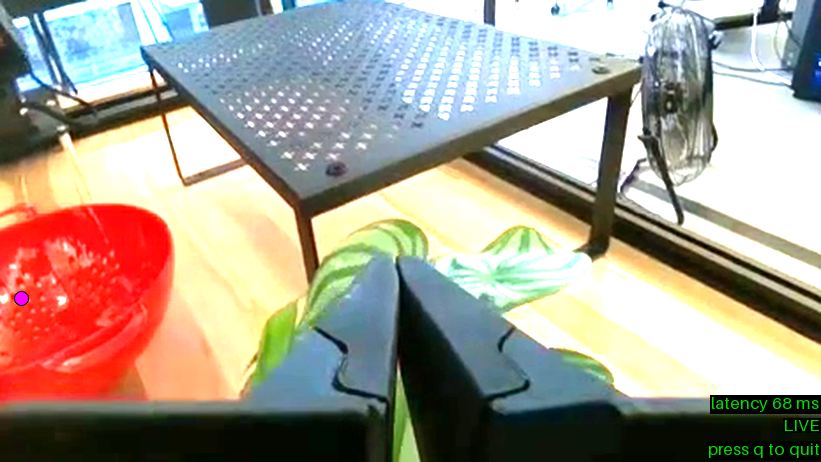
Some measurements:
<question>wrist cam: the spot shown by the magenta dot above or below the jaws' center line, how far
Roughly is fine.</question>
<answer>135 millimetres down</answer>
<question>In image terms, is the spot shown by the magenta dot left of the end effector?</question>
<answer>yes</answer>
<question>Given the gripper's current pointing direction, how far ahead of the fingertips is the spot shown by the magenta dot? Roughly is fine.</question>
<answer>about 203 millimetres</answer>
